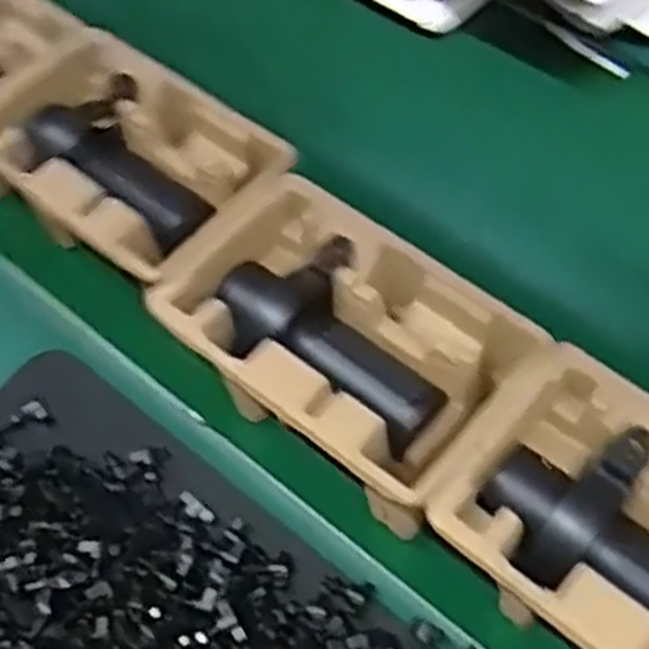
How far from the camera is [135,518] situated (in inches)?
24.17

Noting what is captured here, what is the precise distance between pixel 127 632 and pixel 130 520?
0.264ft

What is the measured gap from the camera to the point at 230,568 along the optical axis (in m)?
0.593

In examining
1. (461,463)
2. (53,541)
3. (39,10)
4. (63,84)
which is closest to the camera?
(461,463)

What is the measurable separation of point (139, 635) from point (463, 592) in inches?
8.80

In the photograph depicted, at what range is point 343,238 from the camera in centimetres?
62.3

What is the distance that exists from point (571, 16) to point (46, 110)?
45.4 cm

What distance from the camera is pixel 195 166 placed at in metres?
0.694

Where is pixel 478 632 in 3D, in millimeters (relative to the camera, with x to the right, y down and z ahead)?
(105, 211, 638)

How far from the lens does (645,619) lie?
1.600 ft

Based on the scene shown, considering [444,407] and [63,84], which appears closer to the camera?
[444,407]

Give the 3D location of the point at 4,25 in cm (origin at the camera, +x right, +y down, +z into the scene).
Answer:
(-27.5, -25.7, 79.7)

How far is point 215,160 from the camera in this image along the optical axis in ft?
2.250

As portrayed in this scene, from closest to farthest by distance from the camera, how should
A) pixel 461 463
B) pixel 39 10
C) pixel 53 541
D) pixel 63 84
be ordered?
1. pixel 461 463
2. pixel 53 541
3. pixel 63 84
4. pixel 39 10

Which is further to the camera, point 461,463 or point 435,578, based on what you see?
point 435,578

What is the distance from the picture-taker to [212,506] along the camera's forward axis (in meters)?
0.652

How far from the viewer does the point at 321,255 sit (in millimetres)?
630

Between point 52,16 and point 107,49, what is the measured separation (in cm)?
10.7

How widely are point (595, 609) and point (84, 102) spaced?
1.723ft

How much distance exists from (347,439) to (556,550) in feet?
0.435

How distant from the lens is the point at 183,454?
670 millimetres

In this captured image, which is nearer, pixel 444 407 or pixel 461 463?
pixel 461 463

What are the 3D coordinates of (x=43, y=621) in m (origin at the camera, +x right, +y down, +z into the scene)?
(-0.164, 0.174, 0.547)
